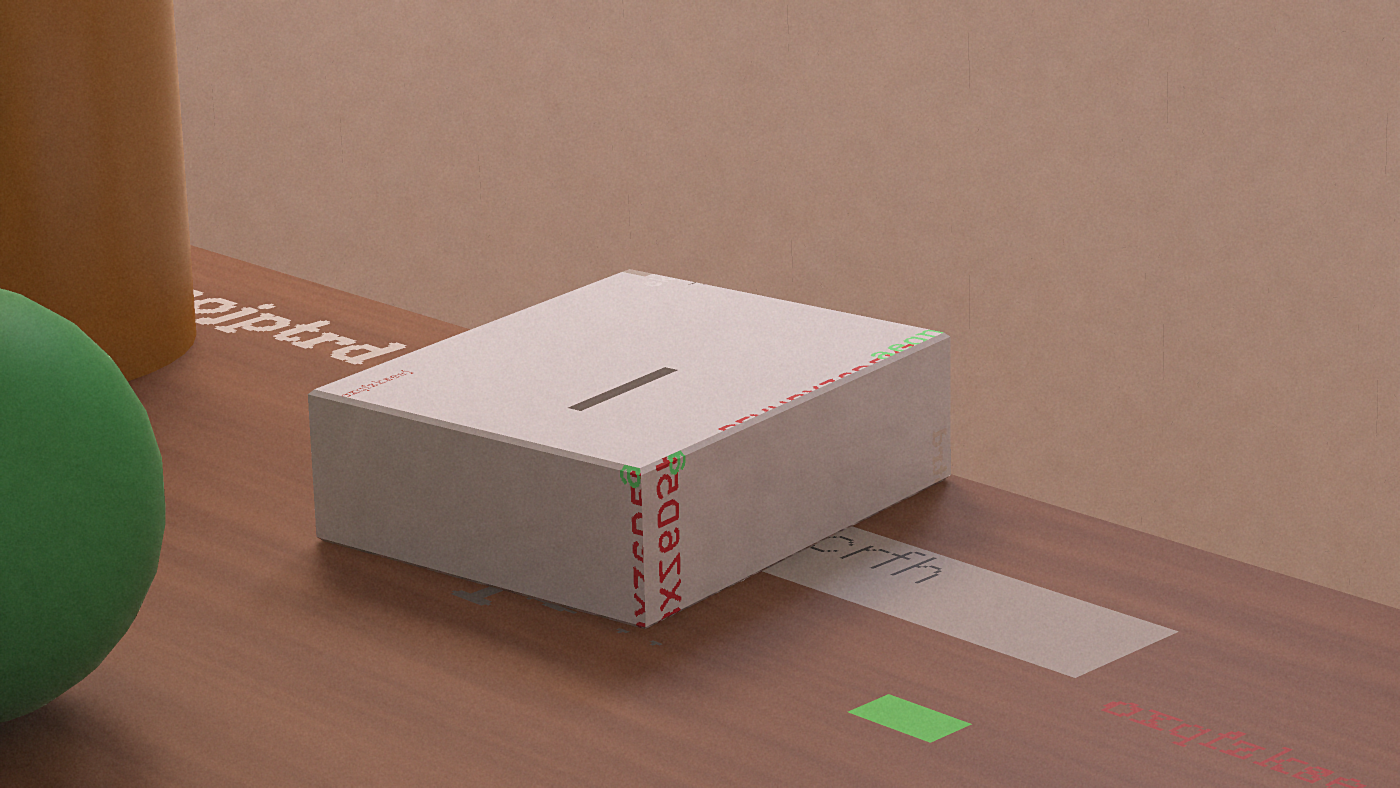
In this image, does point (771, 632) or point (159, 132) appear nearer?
point (771, 632)

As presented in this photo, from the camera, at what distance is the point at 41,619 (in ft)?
1.73

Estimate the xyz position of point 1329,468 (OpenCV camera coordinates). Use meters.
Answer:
(0.155, 0.018, 0.915)

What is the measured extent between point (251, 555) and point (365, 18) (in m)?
0.54

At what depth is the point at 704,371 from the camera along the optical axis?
62.2 centimetres

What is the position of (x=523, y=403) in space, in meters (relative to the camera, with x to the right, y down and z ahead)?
(-0.029, 0.002, 0.609)

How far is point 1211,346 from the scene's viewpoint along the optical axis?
93.3cm

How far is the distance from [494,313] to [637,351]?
0.50m

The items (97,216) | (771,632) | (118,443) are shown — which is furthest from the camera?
(97,216)

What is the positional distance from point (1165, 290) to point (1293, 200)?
0.05 meters

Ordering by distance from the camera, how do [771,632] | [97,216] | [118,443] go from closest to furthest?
[118,443] < [771,632] < [97,216]

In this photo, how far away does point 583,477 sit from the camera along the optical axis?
58.5 centimetres

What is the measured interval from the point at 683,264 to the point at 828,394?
456 millimetres

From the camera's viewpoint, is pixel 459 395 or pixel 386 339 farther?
pixel 386 339

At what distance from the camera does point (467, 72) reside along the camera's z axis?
1.12 meters

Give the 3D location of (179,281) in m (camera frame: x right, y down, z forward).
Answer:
(-0.101, -0.022, 0.722)

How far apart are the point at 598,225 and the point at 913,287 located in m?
0.12

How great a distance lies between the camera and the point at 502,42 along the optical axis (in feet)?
3.61

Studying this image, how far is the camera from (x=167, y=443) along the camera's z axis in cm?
67.7

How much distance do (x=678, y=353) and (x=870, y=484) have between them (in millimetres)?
39

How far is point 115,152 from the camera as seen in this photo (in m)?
0.70

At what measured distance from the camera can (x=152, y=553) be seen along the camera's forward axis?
0.55 metres
